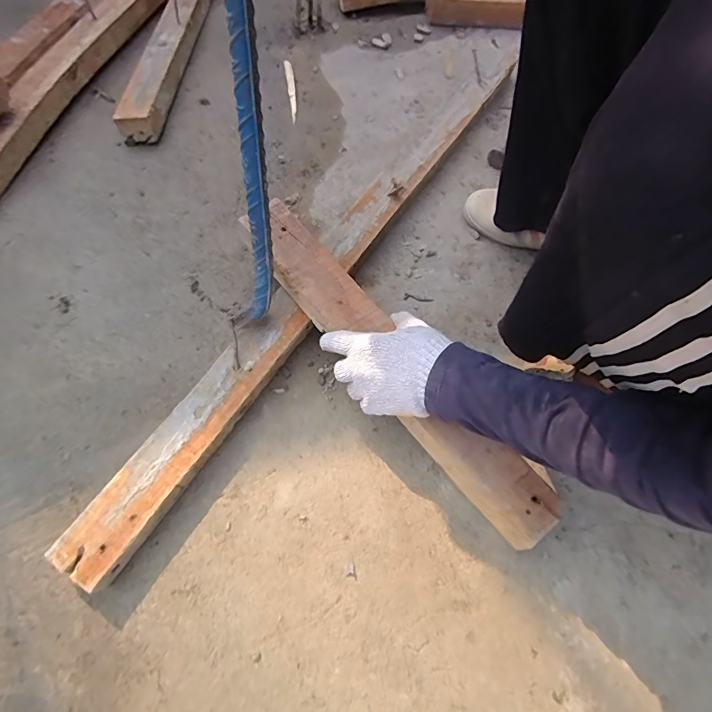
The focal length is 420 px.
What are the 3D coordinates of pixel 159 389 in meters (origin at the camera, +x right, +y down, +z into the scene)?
(-0.233, 0.039, 0.497)

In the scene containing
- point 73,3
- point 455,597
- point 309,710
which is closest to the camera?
point 309,710

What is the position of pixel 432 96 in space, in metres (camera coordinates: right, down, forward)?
(0.136, -0.463, 0.747)

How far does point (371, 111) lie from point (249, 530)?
26.94 inches

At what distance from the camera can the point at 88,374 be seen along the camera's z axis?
50.1cm

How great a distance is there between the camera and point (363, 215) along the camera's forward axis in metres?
0.58

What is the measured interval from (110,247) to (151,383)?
22.7cm

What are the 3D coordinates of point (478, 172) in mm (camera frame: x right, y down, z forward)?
(199, -297, 677)

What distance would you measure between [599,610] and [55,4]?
121.9cm

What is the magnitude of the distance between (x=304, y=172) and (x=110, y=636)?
627 mm

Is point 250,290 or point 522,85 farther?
point 250,290

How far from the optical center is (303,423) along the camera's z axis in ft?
1.59

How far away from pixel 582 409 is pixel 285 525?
0.30 m

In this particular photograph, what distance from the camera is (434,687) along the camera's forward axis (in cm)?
37.9

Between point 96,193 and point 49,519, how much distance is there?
1.514 ft

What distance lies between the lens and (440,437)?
0.43 meters

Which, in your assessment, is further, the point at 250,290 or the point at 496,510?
the point at 250,290

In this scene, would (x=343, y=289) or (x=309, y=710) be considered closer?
(x=309, y=710)

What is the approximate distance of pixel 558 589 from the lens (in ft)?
1.38

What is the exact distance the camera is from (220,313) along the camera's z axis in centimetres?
54.7

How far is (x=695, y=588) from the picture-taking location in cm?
42.7

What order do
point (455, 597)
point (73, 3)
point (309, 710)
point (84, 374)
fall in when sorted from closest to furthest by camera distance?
point (309, 710) < point (455, 597) < point (84, 374) < point (73, 3)

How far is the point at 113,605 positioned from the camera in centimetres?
40.1
